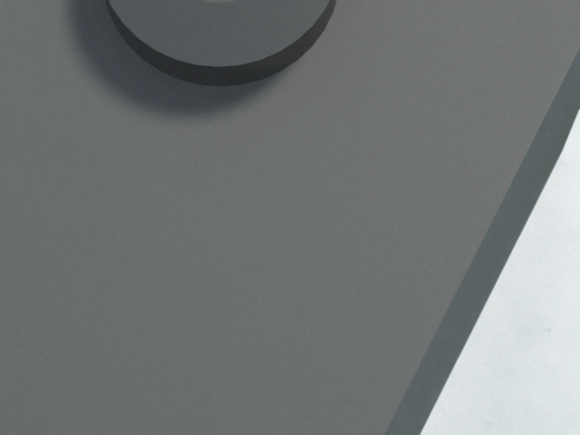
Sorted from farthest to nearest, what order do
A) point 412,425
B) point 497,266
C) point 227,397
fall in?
point 497,266 → point 412,425 → point 227,397

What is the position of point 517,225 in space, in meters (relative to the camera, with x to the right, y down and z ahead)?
(0.091, 0.003, 0.962)

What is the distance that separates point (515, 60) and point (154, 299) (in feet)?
0.41

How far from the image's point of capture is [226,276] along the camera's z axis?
2.244 feet

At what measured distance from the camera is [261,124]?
69.5cm

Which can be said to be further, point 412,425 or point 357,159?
point 412,425

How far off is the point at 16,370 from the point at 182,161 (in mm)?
76

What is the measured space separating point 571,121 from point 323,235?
1.127ft

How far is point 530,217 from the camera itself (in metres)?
1.10

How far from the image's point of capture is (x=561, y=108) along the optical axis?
2.628 feet

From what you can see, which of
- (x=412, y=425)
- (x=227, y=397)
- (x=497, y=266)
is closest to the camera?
(x=227, y=397)

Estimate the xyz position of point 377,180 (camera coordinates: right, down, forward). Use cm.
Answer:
(2.5, -1.1, 69.1)

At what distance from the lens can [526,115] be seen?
0.70 m

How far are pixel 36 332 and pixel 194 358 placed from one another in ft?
0.15

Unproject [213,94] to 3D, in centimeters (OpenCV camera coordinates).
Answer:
(-2.2, -3.6, 69.7)

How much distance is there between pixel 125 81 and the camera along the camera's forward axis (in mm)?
698

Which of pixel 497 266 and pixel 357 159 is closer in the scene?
pixel 357 159

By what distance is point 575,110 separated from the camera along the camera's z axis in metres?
0.98

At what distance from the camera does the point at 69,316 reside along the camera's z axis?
2.235 feet

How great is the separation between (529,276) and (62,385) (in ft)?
1.48

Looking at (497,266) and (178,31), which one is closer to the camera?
(178,31)

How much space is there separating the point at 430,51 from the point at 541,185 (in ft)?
1.12

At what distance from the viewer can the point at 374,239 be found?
2.253ft
